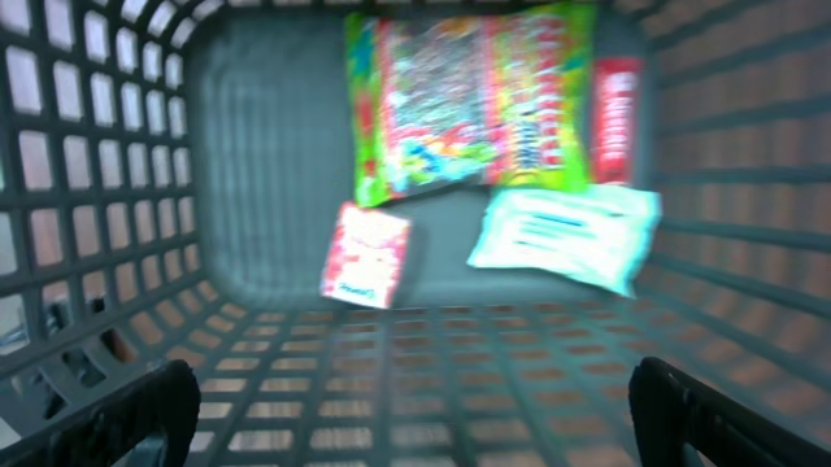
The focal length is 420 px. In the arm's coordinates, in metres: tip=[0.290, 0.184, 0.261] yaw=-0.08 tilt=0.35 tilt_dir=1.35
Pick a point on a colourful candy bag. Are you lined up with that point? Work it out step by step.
Colourful candy bag: at (465, 83)
Spot straight below the gripper: (399, 248)
Gap right in the picture ≈ 0.045 m
Gap up in the picture ≈ 0.118 m
Picture right, in the arm's axes = (cos(yaw), sin(yaw)) = (cos(-0.08), sin(-0.08)) = (0.997, -0.080)
Picture up, in the arm's axes = (-sin(yaw), cos(yaw)) = (0.080, 0.997)
Move = gap right * picture right + gap up * picture up = 0.045 * (0.997, -0.080) + 0.118 * (0.080, 0.997) = (0.054, 0.114) m
Goal = tip + move = (0.290, 0.184) + (0.054, 0.114) = (0.344, 0.298) m
Distance to move = sqrt(0.054^2 + 0.114^2) = 0.126 m
Lined up (within 0.02 m)? 0.126 >= 0.02, so no
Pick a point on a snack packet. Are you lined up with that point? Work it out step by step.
Snack packet: at (365, 261)
Spot straight below the gripper: (399, 248)
Gap right in the picture ≈ -0.025 m
Gap up in the picture ≈ -0.010 m
Picture right, in the arm's axes = (cos(yaw), sin(yaw)) = (cos(-0.08), sin(-0.08)) = (0.997, -0.080)
Picture up, in the arm's axes = (-sin(yaw), cos(yaw)) = (0.080, 0.997)
Move = gap right * picture right + gap up * picture up = -0.025 * (0.997, -0.080) + (-0.010) * (0.080, 0.997) = (-0.026, -0.008) m
Goal = tip + move = (0.290, 0.184) + (-0.026, -0.008) = (0.264, 0.176) m
Distance to move = sqrt((-0.026)^2 + (-0.008)^2) = 0.027 m
Lined up (within 0.02 m)? 0.027 >= 0.02, so no
